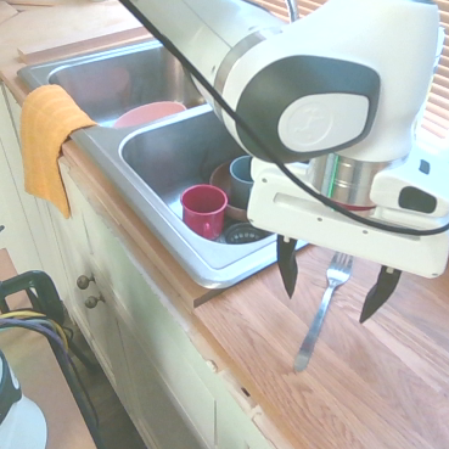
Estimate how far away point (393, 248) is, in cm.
44.7
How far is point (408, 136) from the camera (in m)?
0.392
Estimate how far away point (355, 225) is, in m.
0.453
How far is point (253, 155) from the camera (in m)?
0.349
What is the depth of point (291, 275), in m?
0.531
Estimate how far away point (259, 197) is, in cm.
48.6
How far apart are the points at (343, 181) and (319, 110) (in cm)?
10.1
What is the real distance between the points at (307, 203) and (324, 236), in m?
0.039
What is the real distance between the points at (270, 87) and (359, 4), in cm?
9.0
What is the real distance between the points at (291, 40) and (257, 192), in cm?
19.0
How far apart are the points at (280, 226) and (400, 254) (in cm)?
11.9
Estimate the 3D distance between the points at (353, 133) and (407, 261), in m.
0.169
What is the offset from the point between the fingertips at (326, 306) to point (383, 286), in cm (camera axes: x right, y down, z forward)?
4.4, -3.7, -6.2
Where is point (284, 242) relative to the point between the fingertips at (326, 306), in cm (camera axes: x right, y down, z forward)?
-5.3, -7.7, -3.4
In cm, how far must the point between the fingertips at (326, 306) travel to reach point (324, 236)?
11.4
